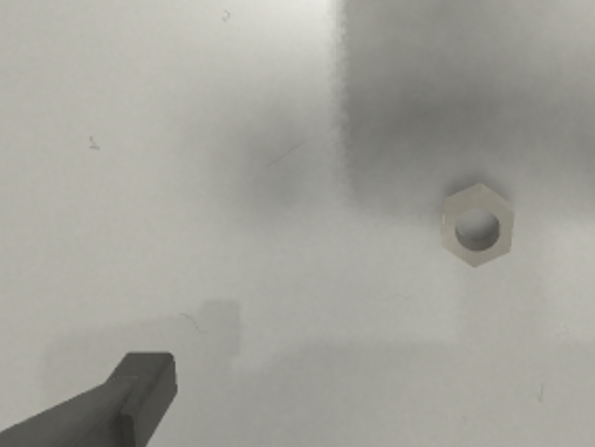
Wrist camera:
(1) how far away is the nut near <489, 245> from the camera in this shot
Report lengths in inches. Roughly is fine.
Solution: 8
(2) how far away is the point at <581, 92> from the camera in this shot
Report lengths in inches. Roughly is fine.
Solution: 7
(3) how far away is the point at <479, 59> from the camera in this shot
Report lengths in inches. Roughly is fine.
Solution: 7
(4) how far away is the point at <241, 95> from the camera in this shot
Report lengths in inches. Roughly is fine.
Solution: 8
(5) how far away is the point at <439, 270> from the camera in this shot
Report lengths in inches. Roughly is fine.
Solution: 8
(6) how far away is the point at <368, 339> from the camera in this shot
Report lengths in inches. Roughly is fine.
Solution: 8
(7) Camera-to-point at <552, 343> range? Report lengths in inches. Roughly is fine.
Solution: 8
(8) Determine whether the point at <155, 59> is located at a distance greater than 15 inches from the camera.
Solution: No.
